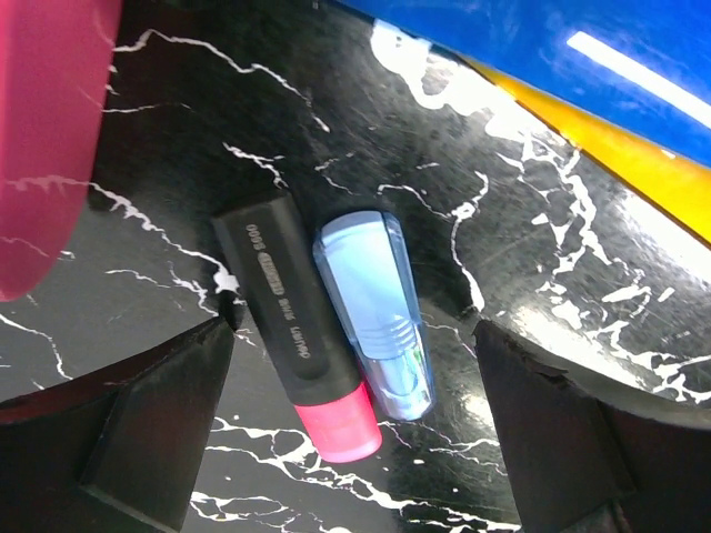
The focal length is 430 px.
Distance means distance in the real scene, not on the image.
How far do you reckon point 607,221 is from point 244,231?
11.5 centimeters

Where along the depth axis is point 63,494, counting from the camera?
6.7 centimeters

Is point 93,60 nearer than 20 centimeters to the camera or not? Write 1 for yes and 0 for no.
1

